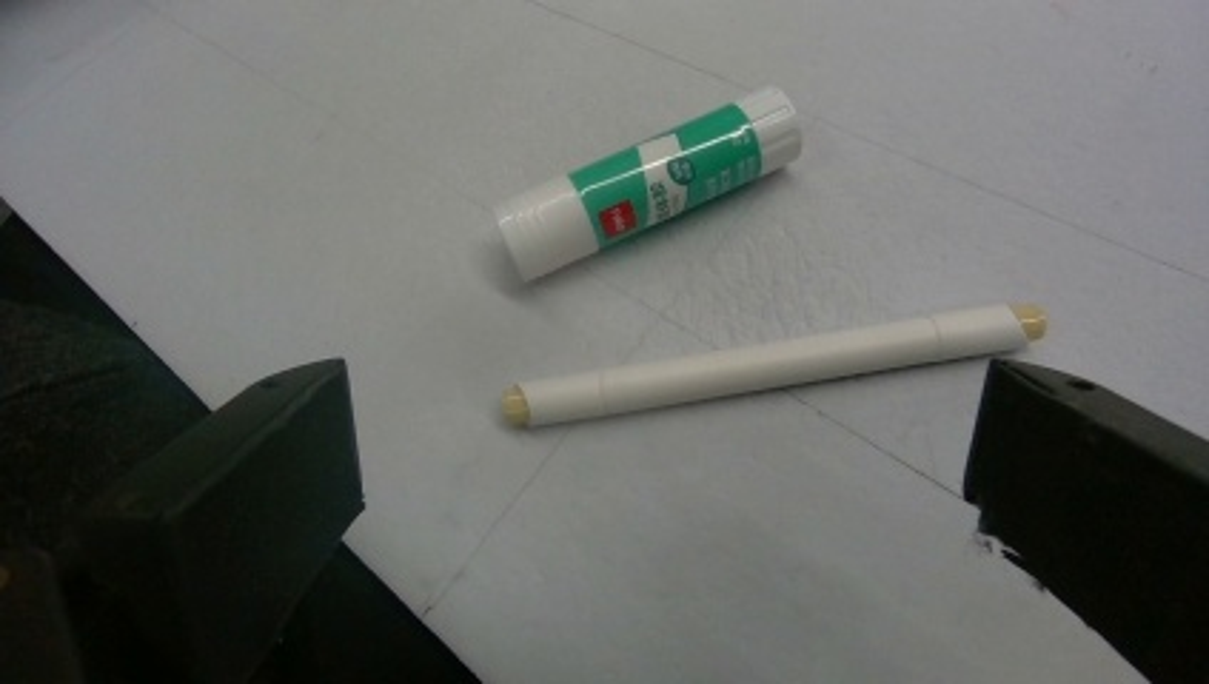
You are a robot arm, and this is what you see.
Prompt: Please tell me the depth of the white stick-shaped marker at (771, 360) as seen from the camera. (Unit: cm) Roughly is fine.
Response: Roughly 17 centimeters.

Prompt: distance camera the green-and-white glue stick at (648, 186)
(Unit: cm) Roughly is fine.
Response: Roughly 19 centimeters.

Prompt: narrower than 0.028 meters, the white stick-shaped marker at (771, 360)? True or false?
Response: True.

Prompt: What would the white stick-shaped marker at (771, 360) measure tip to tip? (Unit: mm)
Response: Roughly 148 millimeters.

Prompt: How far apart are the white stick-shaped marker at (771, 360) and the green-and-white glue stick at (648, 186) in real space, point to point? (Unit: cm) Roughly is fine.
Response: Roughly 6 centimeters.

